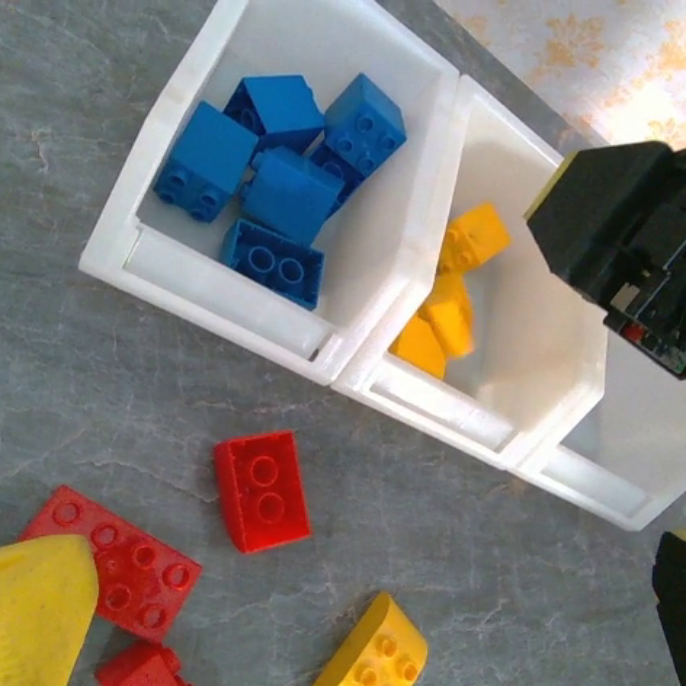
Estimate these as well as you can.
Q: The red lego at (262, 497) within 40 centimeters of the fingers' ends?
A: yep
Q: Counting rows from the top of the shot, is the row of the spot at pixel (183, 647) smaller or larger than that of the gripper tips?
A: larger
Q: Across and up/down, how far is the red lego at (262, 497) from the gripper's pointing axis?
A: left 4.7 centimeters and down 9.3 centimeters
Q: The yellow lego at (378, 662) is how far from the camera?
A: 25.8 centimeters
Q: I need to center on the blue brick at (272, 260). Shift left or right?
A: left
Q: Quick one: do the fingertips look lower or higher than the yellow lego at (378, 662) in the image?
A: higher
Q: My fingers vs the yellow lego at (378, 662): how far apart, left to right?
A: right 0.4 centimeters
